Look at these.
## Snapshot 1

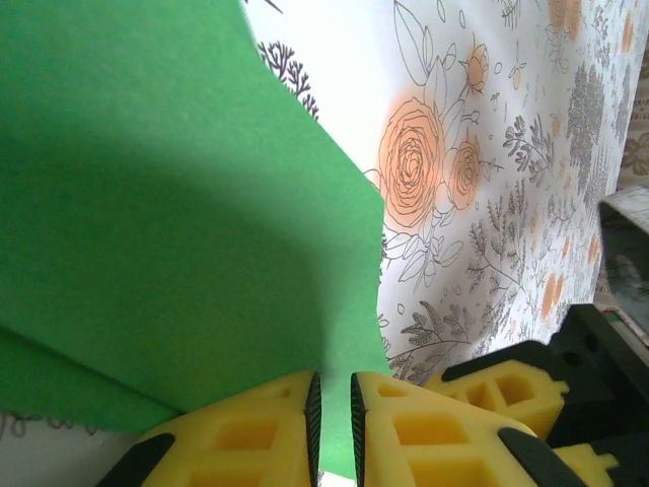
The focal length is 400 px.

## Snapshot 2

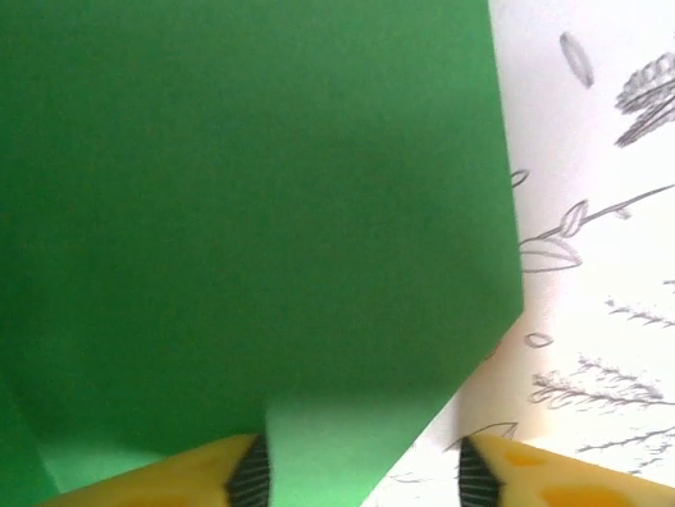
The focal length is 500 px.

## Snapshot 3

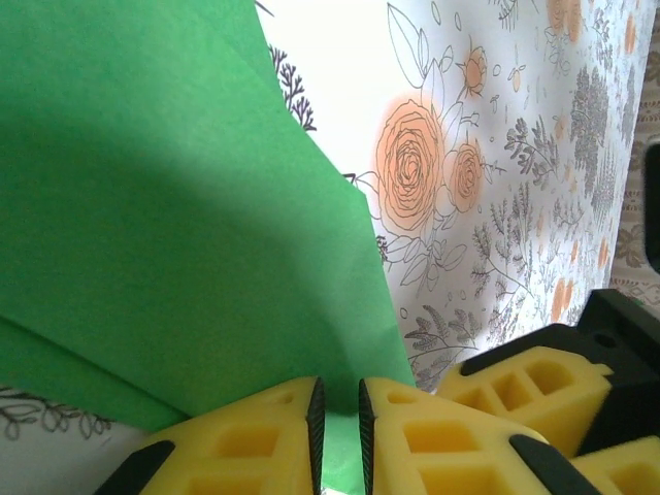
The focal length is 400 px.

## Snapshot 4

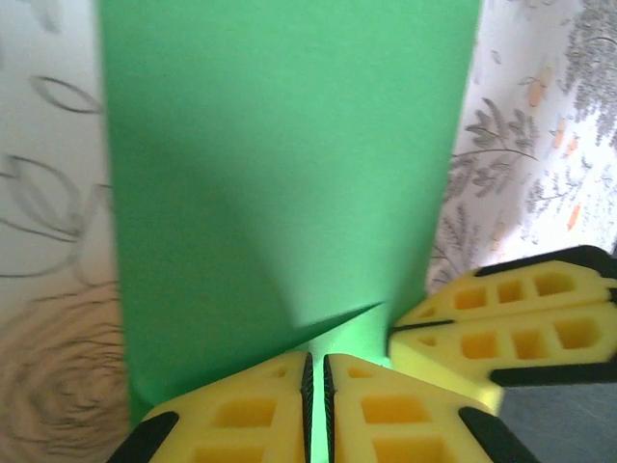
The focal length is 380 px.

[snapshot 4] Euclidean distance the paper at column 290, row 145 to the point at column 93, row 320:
2 in.
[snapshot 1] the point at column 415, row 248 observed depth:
5 in.
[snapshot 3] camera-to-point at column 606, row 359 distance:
5 in.
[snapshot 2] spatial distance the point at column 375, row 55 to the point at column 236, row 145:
1 in.
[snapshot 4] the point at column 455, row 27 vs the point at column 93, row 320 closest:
The point at column 93, row 320.
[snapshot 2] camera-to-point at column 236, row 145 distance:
3 in.
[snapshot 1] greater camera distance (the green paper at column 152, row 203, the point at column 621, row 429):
The point at column 621, row 429.
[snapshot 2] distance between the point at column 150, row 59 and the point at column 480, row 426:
3 in.
